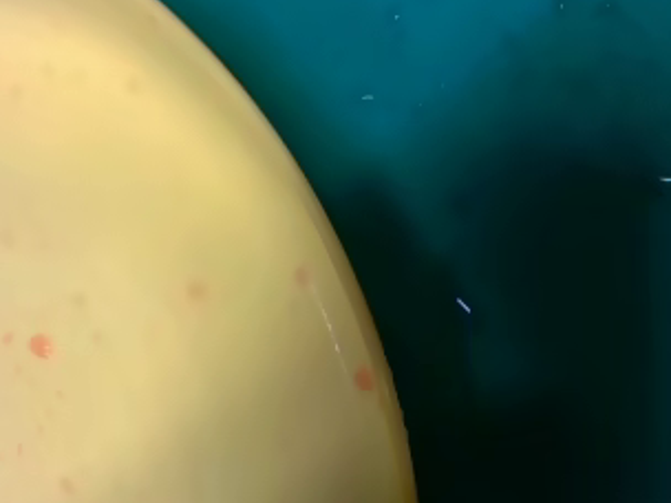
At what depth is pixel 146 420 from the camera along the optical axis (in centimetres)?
11.3

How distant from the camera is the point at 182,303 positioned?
11.0cm

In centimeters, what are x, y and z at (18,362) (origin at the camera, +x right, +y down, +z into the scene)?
(-5.1, 1.8, 12.1)

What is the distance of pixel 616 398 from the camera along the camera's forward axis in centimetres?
8.9

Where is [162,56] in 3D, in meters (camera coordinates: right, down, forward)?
(-0.025, -0.028, 0.109)

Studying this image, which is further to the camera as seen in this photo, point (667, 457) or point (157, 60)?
point (157, 60)

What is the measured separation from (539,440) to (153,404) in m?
0.059

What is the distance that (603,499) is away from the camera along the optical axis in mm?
90

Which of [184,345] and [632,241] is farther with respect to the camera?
[184,345]

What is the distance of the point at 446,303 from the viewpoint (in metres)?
0.096

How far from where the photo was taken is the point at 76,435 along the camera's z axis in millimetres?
118

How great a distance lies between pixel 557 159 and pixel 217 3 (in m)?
0.053

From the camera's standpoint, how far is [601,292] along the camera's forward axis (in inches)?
3.50

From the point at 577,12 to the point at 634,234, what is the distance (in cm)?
2.9

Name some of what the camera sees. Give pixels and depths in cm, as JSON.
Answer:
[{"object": "plate", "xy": [3, 338], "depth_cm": 12.2}]

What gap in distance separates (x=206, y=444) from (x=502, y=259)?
5.3cm

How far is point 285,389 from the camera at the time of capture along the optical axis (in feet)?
0.340
